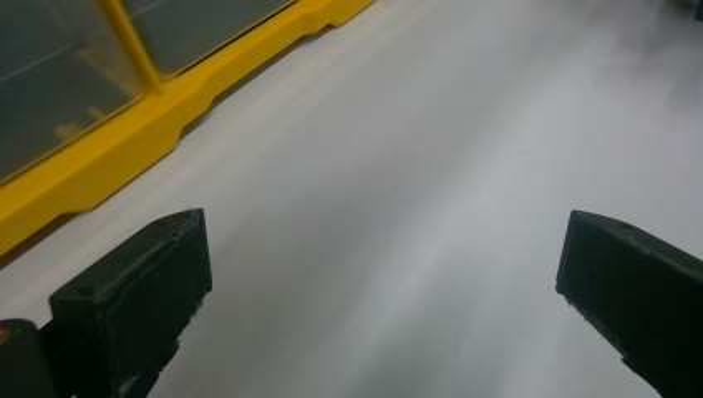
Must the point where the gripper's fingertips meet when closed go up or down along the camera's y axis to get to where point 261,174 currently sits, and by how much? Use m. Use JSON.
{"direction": "up", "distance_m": 0.020}

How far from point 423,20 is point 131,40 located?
191 millimetres

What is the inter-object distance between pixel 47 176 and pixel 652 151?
0.30m

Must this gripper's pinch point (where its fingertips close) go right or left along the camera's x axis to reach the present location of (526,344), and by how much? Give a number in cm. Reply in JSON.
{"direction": "right", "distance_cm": 5.9}

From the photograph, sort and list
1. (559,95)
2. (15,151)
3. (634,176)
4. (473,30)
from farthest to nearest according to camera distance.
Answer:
1. (473,30)
2. (559,95)
3. (634,176)
4. (15,151)

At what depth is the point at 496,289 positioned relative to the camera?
15.3cm

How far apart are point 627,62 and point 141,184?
30.8 centimetres

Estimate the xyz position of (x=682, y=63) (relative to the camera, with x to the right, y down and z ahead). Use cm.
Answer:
(22.1, -9.1, 23.9)

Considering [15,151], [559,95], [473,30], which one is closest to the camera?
[15,151]

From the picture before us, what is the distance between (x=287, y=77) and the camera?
0.22 metres

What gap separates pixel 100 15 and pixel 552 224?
0.22m

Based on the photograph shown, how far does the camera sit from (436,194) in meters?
0.18

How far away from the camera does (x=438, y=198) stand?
17.7cm

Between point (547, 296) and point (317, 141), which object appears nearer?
point (547, 296)

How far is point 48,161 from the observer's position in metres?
0.15

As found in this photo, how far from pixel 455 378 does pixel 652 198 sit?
0.14 metres

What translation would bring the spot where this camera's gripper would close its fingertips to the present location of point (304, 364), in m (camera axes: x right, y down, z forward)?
(-0.027, 0.055, 0.022)

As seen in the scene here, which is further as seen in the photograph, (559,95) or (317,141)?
(559,95)

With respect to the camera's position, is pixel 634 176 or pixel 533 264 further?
pixel 634 176

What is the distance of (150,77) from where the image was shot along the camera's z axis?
16.9cm

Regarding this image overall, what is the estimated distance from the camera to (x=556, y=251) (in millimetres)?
163

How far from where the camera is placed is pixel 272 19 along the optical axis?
21.4 centimetres

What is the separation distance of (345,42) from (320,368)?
0.20 metres

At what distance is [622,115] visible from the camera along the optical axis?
0.21m

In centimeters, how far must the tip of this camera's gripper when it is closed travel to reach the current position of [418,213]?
6.3

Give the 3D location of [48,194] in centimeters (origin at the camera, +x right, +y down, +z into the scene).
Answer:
(-12.6, -0.2, 14.8)

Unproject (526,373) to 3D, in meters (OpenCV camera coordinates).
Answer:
(0.066, 0.066, 0.135)
